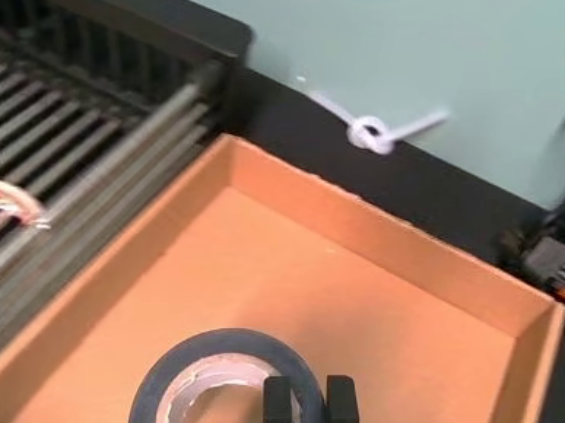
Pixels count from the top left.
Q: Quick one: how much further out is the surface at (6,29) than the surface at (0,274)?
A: ~18.3 cm
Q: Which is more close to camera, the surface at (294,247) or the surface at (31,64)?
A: The surface at (294,247)
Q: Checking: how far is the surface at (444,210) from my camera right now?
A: ~36.6 cm
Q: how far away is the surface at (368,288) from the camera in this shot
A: ~32.0 cm
